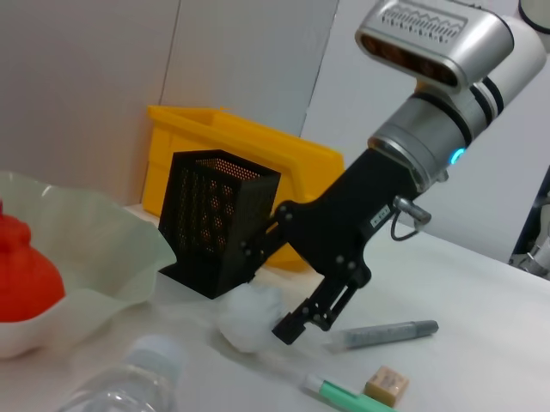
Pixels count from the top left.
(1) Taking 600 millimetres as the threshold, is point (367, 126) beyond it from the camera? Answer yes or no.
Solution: yes
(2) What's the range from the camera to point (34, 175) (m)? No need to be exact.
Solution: 0.48 metres
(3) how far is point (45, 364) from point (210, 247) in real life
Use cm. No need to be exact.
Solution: 16 centimetres
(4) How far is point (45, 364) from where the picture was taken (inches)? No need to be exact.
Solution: 13 inches
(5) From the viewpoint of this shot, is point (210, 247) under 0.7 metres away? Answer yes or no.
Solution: yes
